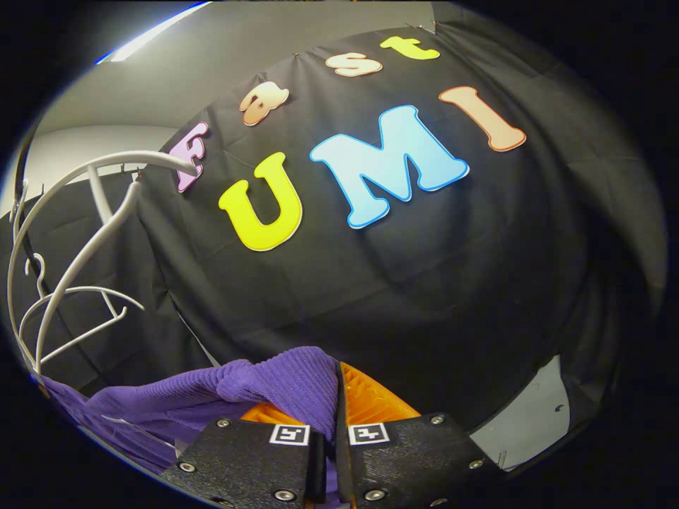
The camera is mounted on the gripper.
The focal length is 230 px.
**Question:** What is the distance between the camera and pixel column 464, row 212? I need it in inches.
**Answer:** 19.3 in.

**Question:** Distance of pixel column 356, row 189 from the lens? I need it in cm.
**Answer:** 56.8 cm.

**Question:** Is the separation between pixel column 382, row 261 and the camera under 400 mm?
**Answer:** No.

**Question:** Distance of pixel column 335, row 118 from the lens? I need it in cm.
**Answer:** 57.9 cm.

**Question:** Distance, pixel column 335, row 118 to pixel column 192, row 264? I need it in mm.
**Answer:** 790 mm.

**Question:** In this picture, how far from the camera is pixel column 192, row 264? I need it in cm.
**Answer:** 76.1 cm.

